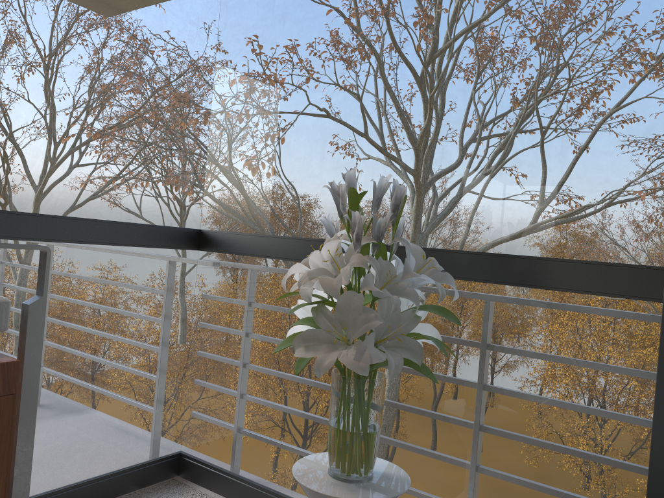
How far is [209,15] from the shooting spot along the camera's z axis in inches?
209

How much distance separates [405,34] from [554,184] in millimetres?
1666

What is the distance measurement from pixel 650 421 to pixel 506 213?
7.06 ft

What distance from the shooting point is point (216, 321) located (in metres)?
53.9

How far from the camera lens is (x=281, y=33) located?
4.81 meters

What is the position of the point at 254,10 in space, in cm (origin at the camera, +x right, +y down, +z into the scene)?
(-69, -208, 514)

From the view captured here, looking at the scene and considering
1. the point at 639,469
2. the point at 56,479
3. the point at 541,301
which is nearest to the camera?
the point at 639,469

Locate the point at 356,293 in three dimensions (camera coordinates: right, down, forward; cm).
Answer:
(6, 12, 138)

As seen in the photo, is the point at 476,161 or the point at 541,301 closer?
the point at 476,161

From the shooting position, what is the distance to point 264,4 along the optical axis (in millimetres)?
5022

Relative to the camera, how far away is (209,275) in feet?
16.6

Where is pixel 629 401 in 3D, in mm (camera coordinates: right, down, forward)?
(22227, 11798, 42988)

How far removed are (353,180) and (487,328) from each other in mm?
4224

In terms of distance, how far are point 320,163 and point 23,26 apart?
2.36m

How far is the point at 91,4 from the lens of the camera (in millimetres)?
7370

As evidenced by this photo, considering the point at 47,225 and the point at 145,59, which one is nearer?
the point at 47,225

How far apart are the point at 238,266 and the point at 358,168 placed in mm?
3201

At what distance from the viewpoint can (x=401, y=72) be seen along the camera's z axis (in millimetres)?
4330

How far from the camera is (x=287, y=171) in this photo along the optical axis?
15.8 feet

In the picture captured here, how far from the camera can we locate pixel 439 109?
15215mm

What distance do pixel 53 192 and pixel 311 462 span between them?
3507 mm

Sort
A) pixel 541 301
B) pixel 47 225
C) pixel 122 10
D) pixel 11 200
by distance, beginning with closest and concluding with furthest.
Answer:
pixel 47 225, pixel 541 301, pixel 122 10, pixel 11 200
